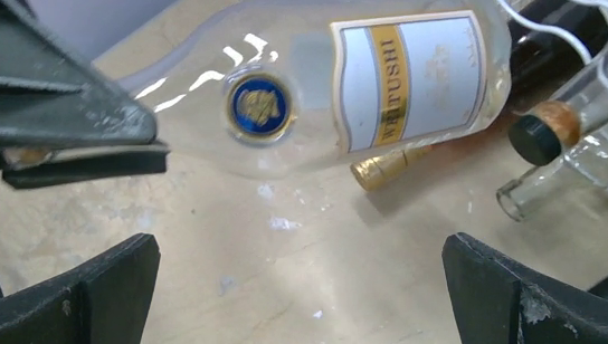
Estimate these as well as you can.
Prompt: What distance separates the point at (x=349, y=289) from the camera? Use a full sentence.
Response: The point at (x=349, y=289) is at a depth of 38.7 centimetres.

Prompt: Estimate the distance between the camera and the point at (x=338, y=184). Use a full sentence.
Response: The depth of the point at (x=338, y=184) is 43.4 centimetres.

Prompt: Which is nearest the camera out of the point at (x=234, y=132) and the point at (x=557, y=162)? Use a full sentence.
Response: From the camera's viewpoint, the closer of the point at (x=234, y=132) and the point at (x=557, y=162) is the point at (x=234, y=132).

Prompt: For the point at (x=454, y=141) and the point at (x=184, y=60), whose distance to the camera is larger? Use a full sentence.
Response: Comparing the point at (x=184, y=60) and the point at (x=454, y=141), the more distant object is the point at (x=454, y=141).

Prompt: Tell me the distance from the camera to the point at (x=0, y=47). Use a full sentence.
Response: The point at (x=0, y=47) sits 20.2 centimetres from the camera.

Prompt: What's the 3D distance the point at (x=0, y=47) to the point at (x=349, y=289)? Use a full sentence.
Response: The point at (x=0, y=47) and the point at (x=349, y=289) are 28.6 centimetres apart.

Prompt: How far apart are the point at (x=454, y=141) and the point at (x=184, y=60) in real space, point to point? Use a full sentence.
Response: distance from the point at (x=454, y=141) to the point at (x=184, y=60) is roughly 28.2 centimetres

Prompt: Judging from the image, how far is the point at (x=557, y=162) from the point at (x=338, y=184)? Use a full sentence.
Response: The estimated distance from the point at (x=338, y=184) to the point at (x=557, y=162) is 17.6 centimetres.

